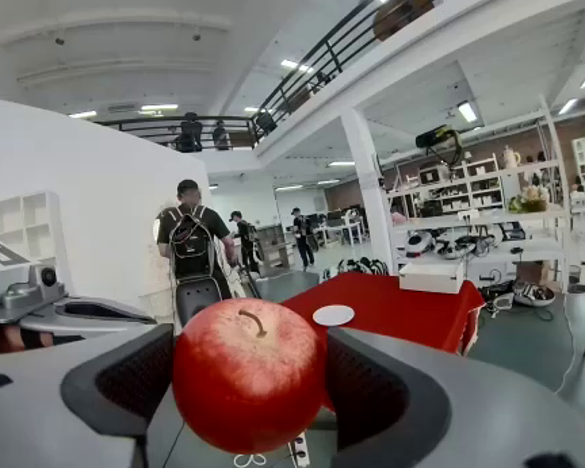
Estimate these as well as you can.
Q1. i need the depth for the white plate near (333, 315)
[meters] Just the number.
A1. 0.77

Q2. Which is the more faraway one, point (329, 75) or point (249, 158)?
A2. point (249, 158)

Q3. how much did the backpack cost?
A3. Can't tell from the photo

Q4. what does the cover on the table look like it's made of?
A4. Fabric, looks like cloth

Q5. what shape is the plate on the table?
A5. Round and flat

